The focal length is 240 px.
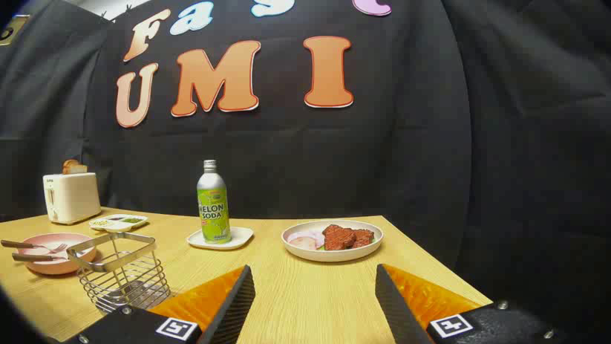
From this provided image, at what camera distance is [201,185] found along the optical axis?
453 mm

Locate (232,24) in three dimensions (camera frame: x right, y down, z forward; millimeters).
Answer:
(-290, -653, 752)

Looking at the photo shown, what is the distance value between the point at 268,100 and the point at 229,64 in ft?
0.746

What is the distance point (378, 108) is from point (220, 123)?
0.534 m

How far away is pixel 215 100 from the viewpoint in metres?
0.780

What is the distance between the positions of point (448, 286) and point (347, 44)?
0.833m

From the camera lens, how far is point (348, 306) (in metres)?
0.213

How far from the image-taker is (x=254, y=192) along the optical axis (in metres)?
0.797

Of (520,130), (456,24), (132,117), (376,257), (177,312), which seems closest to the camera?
(177,312)

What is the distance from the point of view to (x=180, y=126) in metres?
0.802

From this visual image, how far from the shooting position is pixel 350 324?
0.180 m

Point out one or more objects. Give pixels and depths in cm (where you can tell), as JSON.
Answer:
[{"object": "soda bottle", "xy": [213, 202], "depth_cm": 45.1}, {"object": "toaster", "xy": [71, 197]}, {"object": "pink plate", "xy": [56, 262]}, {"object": "wire cutlery holder", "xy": [122, 271]}]

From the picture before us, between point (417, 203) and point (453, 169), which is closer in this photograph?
point (453, 169)

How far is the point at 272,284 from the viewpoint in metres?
0.274

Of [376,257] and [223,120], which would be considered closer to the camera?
[376,257]

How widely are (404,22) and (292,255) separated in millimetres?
958

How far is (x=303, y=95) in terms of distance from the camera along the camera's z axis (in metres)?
0.756

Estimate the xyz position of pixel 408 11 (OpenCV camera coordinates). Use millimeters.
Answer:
(399, -728, 692)
